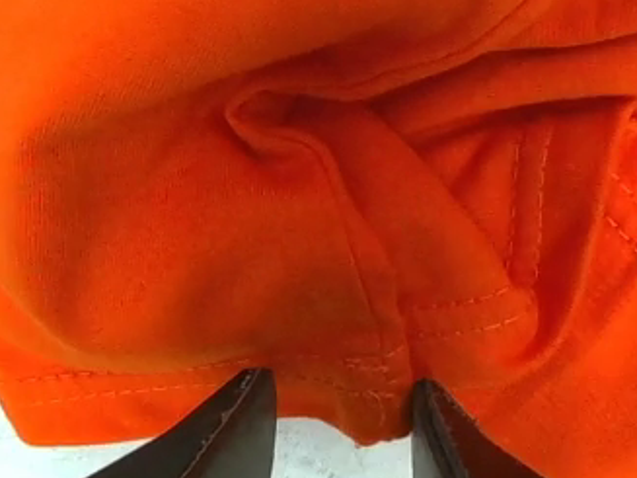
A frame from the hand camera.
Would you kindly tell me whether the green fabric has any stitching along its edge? The fabric is actually orange-red rather than green, and it does have stitching along its edge.
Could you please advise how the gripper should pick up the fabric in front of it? Pinch the stitched hem between the two fingers and lift gently so the fabric isn't overstretched.
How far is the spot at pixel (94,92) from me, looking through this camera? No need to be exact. 113 mm
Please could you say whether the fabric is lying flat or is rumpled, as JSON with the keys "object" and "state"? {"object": "fabric", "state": "rumpled"}
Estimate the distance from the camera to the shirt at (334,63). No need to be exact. 122 mm
